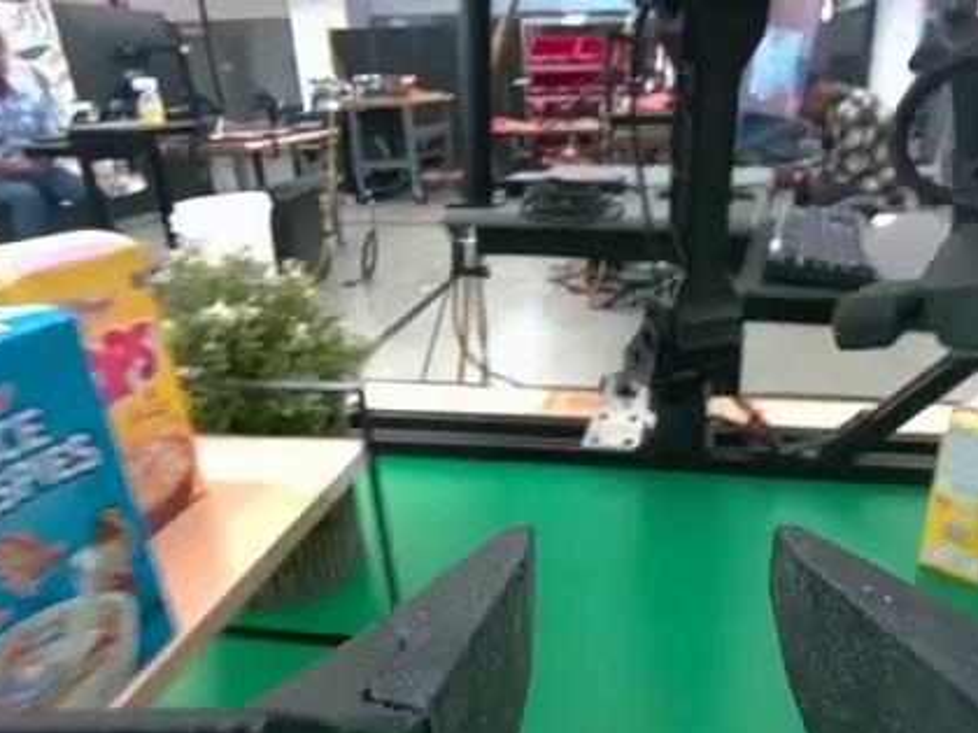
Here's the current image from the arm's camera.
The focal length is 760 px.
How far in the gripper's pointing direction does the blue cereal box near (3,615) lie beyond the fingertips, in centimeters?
7.8 cm
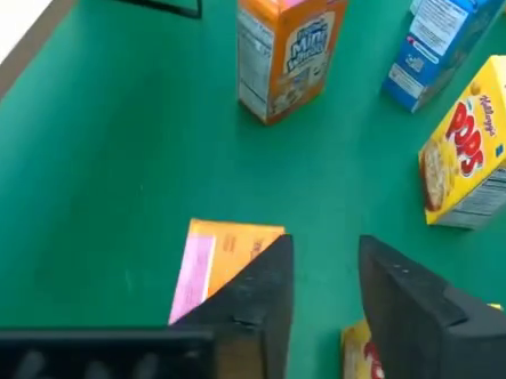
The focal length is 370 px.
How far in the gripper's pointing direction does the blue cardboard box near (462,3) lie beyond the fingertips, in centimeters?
19.3 cm
